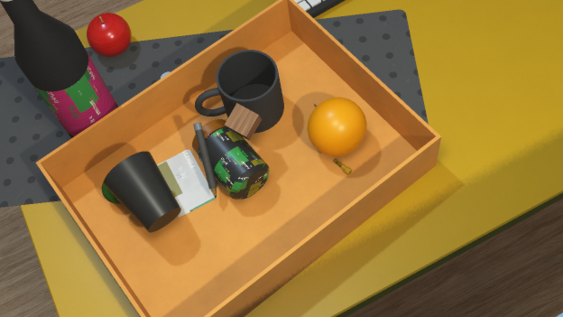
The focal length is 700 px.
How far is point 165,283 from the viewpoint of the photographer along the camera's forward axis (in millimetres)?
860

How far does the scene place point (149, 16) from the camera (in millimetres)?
1069

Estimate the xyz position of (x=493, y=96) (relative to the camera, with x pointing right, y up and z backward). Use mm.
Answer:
(286, 84, -941)

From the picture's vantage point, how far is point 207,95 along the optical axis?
0.902m

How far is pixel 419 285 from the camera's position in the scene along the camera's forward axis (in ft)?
5.159

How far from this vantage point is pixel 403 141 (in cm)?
91.9

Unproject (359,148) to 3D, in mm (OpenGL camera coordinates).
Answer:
(102, 13, -920)

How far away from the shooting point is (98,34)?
991 millimetres

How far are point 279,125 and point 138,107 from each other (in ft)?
0.618

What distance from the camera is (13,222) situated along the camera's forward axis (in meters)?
1.754

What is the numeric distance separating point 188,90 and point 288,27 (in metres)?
0.175

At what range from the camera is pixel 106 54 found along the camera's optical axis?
1012 millimetres

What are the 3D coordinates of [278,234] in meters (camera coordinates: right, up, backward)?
(-0.004, -0.094, -0.875)

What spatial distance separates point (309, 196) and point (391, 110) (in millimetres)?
153

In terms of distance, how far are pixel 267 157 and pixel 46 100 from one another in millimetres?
286

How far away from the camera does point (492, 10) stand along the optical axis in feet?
3.308

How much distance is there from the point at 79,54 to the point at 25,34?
0.070m
